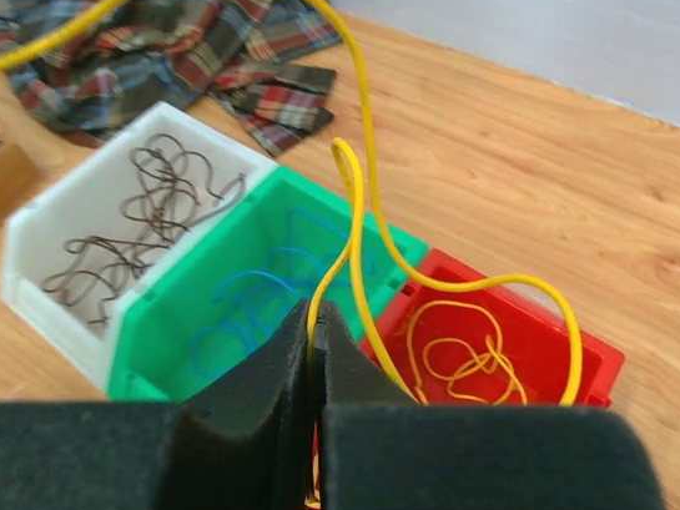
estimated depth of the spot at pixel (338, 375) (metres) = 0.090
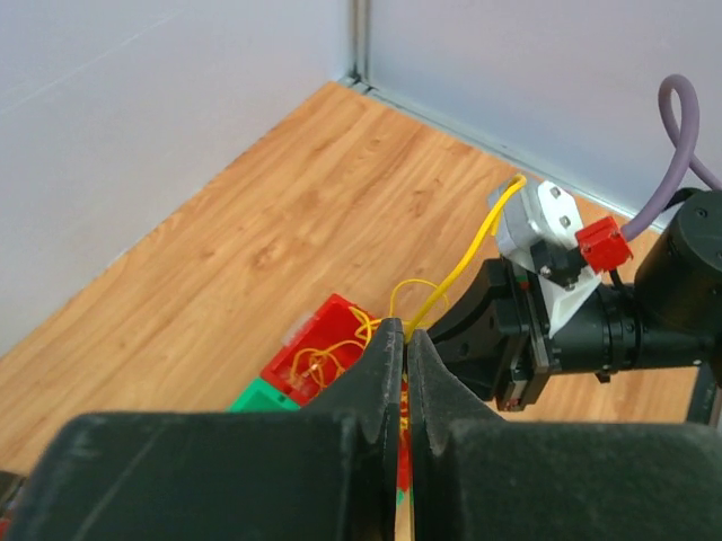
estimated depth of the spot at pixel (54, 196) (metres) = 0.541
